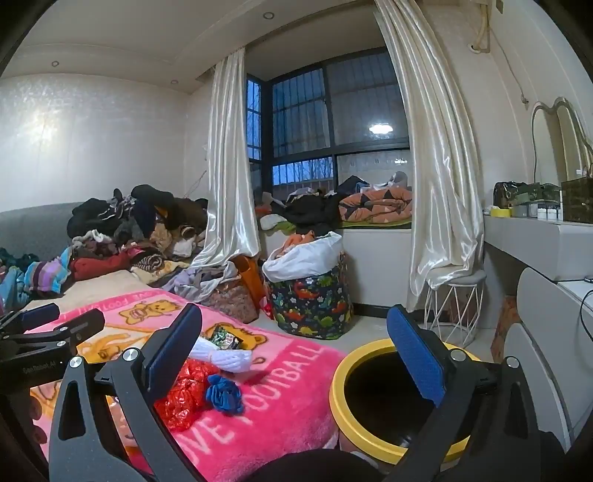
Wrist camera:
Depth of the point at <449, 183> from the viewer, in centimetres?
Roughly 96.0 centimetres.
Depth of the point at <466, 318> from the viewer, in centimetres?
Roughly 102.7 centimetres.
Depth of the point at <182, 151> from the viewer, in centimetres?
Roughly 251.0 centimetres.
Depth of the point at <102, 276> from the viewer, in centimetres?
Roughly 110.1 centimetres.
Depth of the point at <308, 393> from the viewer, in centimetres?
Roughly 30.6 centimetres.
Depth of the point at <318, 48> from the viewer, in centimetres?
Roughly 188.0 centimetres.
